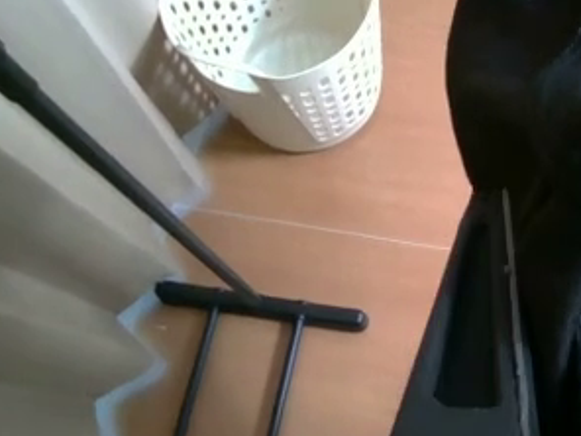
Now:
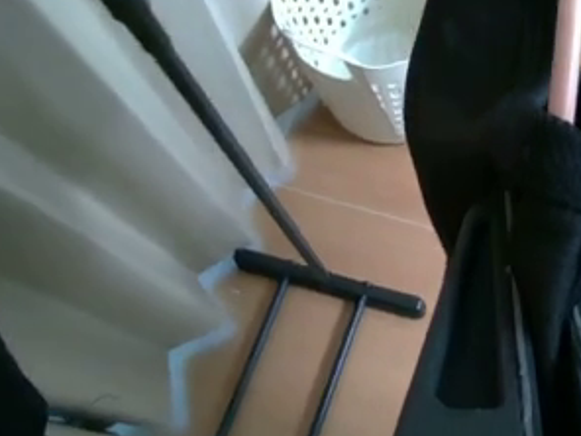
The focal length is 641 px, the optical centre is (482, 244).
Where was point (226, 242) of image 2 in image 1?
[144, 276]
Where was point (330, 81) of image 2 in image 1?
[236, 94]
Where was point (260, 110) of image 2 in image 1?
[162, 132]
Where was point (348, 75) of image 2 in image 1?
[254, 87]
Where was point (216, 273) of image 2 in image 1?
[138, 311]
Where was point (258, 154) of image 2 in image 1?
[167, 178]
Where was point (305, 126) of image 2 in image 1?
[216, 141]
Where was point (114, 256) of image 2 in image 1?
[15, 315]
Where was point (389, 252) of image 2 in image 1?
[322, 265]
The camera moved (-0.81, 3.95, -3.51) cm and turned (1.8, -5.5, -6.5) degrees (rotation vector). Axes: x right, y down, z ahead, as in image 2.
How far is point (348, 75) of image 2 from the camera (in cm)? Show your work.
Match in image 1: (254, 87)
Lens distortion: small
With the camera's turn undone = (254, 87) rotated by (-1.8, 5.5, 6.5) degrees = (340, 92)
Shift in y = 92 - 75 = 17 px
Pixels from centre = 92 - 244 = -152 px
Depth = (focal length * move down - pixels from centre * move ahead) / shift = (641 * 3.95 - (-152) * (-3.51)) / 17 = (2531.95 - 533.52) / 17 = 1998.43 / 17 = 117.6 cm
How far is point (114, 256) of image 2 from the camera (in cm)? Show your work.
Match in image 1: (15, 315)
Lens distortion: too large to triangulate
Estimated depth ~ 95.2 cm
